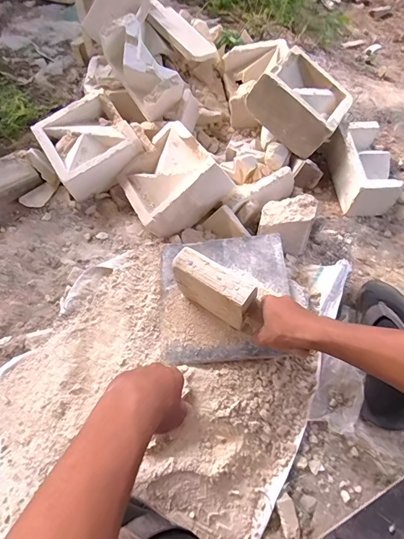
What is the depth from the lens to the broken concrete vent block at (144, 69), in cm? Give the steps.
Edges: (111, 22), (171, 109)
Actual size parallel to the image plane: about 25.2 cm
Size in the image = sqrt((171 - 111)^2 + (109 - 22)^2) = 106 px
Focal length: about 360 px
Depth = focal length * actual size / size in the image = 360 * 25.2 / 106 = 85.6 cm
